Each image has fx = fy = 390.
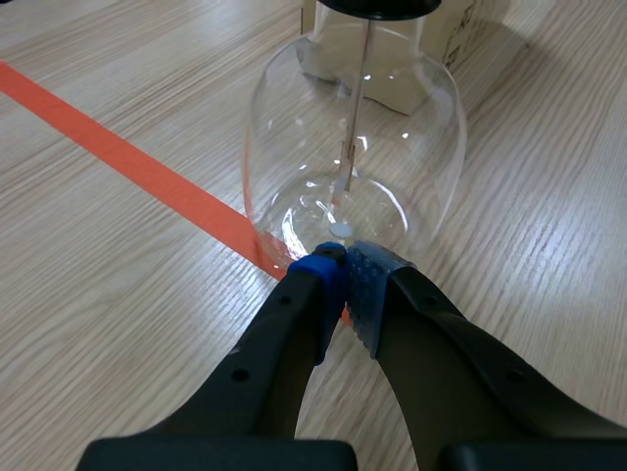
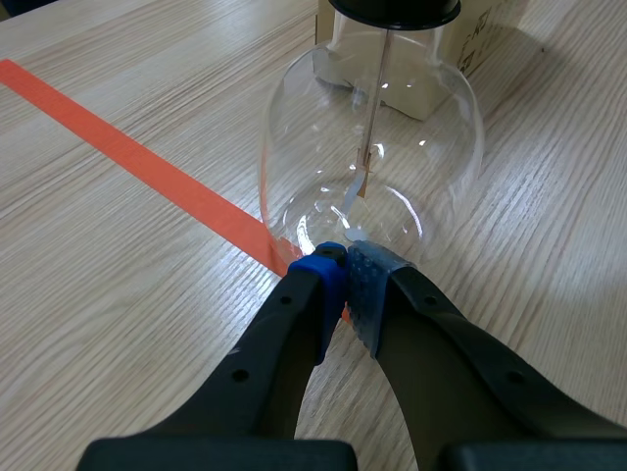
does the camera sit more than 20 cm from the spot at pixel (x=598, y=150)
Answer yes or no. yes
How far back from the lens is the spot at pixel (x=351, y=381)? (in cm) 16.3
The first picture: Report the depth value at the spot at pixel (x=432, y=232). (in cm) 20.7
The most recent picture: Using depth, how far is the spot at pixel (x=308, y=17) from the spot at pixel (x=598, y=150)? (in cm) 25.6
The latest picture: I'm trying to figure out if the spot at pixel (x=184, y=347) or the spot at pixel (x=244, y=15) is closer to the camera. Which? spot at pixel (x=184, y=347)
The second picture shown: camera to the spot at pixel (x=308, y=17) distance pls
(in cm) 34.3
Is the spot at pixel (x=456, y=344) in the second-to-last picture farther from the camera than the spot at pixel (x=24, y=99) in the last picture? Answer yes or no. no
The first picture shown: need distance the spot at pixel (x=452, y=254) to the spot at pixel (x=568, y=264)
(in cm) 6.1
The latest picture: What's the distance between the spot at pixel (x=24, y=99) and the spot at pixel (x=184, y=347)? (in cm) 23.1
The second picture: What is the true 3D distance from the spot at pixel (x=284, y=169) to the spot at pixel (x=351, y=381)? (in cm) 12.5
